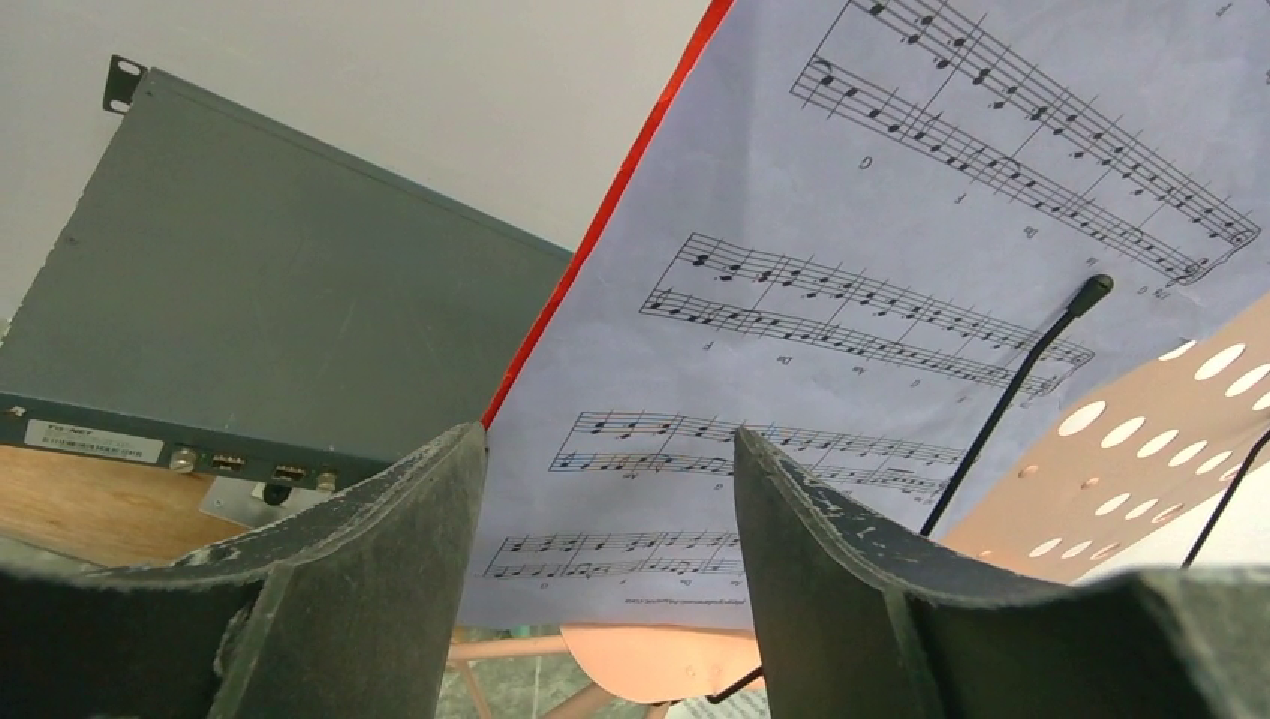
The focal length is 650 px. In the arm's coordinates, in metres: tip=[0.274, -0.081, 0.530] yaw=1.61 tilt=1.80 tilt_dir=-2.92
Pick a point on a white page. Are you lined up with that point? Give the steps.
White page: pixel (839, 186)
Spot straight below the gripper: (606, 439)
Gap right in the image ~ 0.001 m
Gap up in the image ~ 0.007 m
Image right, in the arm's axes = (cos(yaw), sin(yaw)) = (cos(1.61), sin(1.61)) = (-0.039, 0.999)
Image up, in the arm's axes = (-sin(yaw), cos(yaw)) = (-0.999, -0.039)
Move = gap right * image right + gap up * image up = 0.001 * (-0.039, 0.999) + 0.007 * (-0.999, -0.039) = (-0.007, 0.001) m
New position = tip + move = (0.274, -0.081) + (-0.007, 0.001) = (0.267, -0.080) m
Length of the move = sqrt((-0.007)**2 + 0.001**2) = 0.007 m
Lined up (within 0.02 m)? 0.007 < 0.02, so yes
